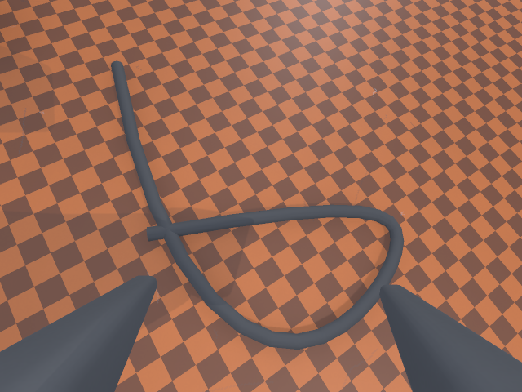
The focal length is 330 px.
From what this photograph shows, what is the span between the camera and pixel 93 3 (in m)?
0.21

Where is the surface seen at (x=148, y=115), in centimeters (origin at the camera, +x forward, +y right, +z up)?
(18.2, -6.2, 4.5)

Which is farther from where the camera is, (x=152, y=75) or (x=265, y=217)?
(x=152, y=75)

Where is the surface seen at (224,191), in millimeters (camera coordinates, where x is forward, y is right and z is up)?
(171, -19, 2)

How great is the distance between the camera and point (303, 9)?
23.3 centimetres

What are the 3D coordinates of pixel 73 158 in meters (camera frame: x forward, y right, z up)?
(0.166, -0.095, 0.019)

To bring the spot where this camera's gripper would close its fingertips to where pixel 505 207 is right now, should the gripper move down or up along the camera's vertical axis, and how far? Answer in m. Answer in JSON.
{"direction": "up", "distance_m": 0.019}

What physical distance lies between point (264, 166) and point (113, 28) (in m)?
0.13

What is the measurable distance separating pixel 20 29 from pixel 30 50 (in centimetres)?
1.8

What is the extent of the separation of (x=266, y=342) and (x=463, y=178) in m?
0.15

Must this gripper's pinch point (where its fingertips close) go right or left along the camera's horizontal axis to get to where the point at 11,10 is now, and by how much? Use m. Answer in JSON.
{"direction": "left", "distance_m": 0.151}

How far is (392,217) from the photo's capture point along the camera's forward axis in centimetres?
17.2

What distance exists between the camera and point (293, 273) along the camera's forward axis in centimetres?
16.0

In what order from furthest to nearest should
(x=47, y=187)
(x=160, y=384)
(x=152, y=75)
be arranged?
(x=152, y=75) → (x=47, y=187) → (x=160, y=384)

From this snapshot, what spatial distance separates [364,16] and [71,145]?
21.5cm

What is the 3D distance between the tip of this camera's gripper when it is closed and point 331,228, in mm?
88

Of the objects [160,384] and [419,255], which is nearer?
[160,384]

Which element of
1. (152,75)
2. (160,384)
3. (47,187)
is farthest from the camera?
(152,75)

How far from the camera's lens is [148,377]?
0.442 feet

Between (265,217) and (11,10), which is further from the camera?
(11,10)

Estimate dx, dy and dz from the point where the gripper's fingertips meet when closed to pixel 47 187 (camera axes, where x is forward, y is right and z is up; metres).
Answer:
(0.067, -0.105, 0.030)

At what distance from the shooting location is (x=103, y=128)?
0.575ft

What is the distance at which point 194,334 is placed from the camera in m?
0.14

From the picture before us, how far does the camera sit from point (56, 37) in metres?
0.19

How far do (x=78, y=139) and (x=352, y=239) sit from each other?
152 mm

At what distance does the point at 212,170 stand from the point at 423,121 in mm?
138

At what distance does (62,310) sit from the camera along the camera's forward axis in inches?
5.50
